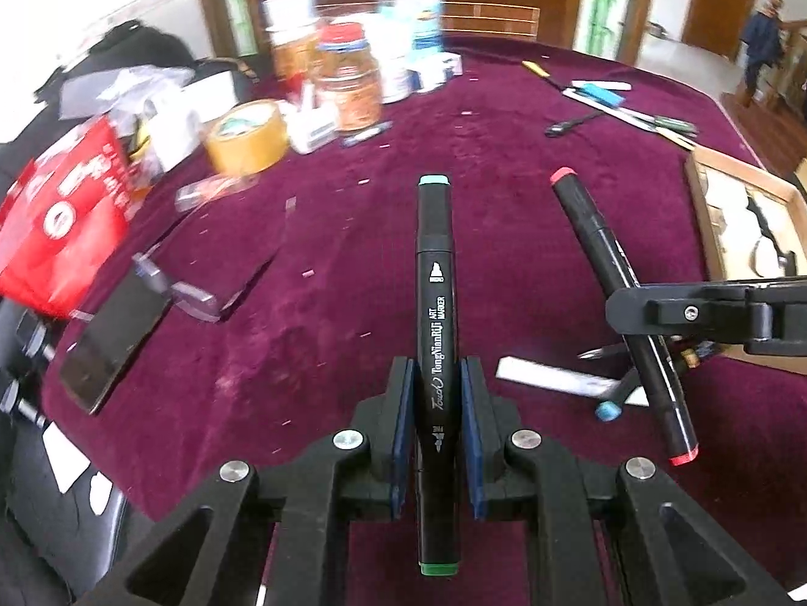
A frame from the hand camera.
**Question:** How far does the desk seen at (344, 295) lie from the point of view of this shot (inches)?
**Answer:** 12.0 in

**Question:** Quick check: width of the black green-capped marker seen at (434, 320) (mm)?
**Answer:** 14 mm

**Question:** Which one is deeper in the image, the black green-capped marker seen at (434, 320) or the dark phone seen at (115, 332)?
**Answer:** the dark phone

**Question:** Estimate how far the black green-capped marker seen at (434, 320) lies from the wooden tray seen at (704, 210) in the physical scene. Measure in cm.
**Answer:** 38.8 cm

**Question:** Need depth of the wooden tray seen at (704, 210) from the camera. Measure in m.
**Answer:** 0.344 m

